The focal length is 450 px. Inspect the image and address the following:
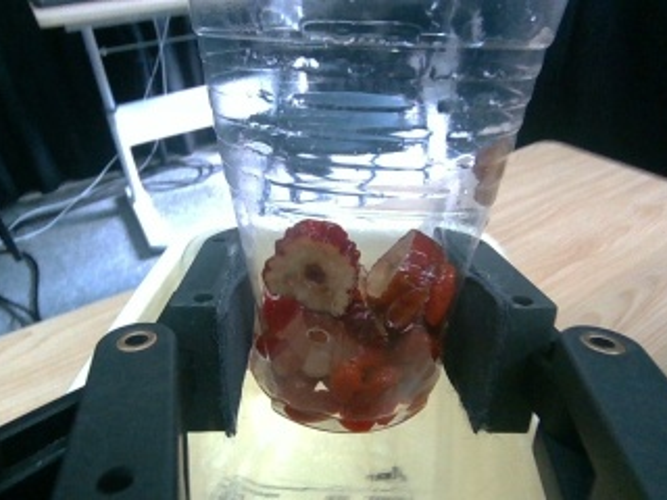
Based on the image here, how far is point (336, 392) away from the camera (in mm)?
89

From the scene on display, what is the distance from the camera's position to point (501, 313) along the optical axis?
0.077 m

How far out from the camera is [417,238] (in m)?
0.075

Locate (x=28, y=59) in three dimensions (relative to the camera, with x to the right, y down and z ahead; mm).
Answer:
(-1106, -691, 1550)

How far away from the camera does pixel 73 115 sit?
1736 mm

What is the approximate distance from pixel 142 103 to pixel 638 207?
157.1 centimetres

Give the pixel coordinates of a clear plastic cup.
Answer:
(369,157)

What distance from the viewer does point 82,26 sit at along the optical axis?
1.153 metres

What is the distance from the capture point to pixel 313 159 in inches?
2.65

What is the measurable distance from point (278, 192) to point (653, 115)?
1.303 m

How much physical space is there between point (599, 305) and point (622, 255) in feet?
0.277

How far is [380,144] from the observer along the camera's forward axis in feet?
0.215

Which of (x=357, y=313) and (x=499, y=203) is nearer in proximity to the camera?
(x=357, y=313)

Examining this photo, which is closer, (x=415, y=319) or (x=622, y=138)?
(x=415, y=319)

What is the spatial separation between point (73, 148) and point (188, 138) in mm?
482

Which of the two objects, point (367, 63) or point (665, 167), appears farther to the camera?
point (665, 167)

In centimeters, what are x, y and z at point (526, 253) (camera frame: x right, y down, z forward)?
(18.5, 0.3, 45.0)

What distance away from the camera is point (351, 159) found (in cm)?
6.7
